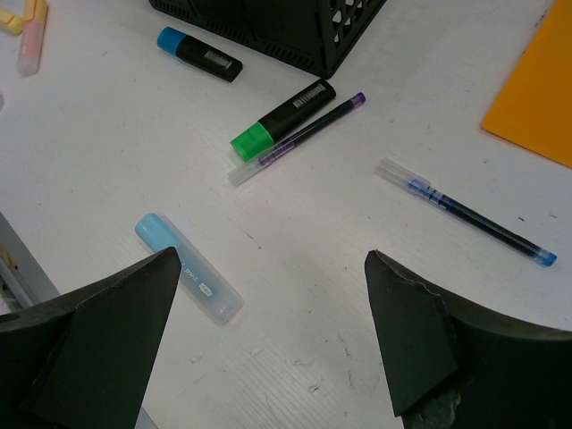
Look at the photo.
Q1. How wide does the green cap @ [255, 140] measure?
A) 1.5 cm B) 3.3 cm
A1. B) 3.3 cm

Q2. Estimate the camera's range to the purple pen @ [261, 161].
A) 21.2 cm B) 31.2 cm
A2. B) 31.2 cm

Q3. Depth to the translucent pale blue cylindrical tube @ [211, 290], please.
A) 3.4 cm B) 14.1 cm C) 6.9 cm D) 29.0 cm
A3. D) 29.0 cm

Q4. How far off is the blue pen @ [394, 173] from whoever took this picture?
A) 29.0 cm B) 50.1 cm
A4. A) 29.0 cm

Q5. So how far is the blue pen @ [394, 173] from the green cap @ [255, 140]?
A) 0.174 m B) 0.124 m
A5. B) 0.124 m

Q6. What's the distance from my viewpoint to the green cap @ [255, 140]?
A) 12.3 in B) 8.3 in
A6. A) 12.3 in

